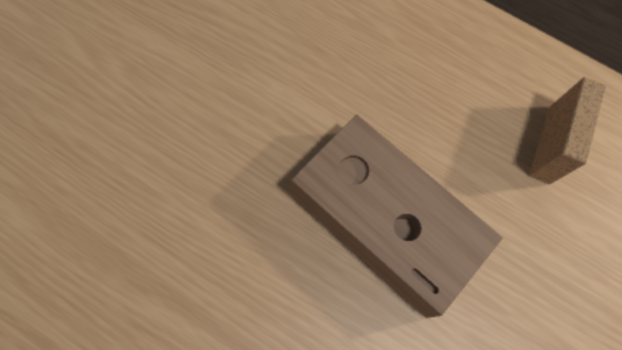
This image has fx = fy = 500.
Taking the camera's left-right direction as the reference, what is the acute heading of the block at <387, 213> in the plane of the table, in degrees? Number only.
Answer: 43
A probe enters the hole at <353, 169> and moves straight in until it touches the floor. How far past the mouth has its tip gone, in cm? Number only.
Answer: 0.5
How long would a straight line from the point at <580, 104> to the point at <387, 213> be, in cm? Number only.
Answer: 13.8
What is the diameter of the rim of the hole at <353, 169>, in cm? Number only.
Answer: 1.8
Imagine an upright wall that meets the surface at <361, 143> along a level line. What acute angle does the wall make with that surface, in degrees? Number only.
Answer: 90
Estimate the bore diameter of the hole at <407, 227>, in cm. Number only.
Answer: 1.6
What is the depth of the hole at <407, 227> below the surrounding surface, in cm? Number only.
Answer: 1.4
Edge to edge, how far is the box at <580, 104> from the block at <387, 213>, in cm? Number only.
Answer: 6.0
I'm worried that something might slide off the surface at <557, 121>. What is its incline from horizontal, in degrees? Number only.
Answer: 90
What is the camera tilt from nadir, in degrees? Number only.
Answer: 19
